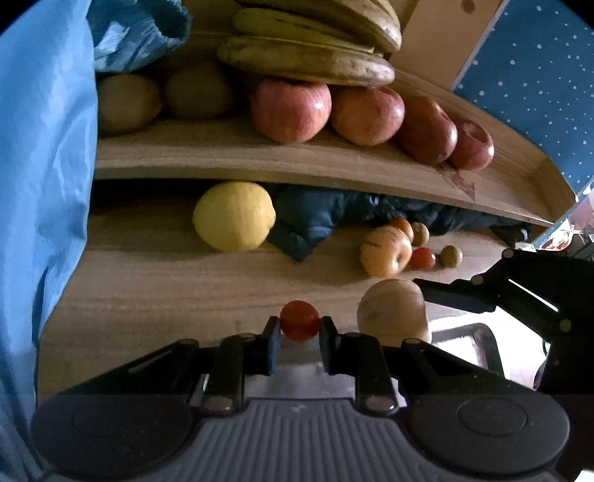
spatial distance point (89,239) to point (365,198) (cm): 25
spatial distance point (421,177) to point (333,54) (cm): 15
nearer the camera, point (467,178) or point (365,198): point (365,198)
depth to point (421,177) (cm): 24
measured depth of point (320,135) (cm): 23
point (397,163) distance from viewpoint (cm): 24
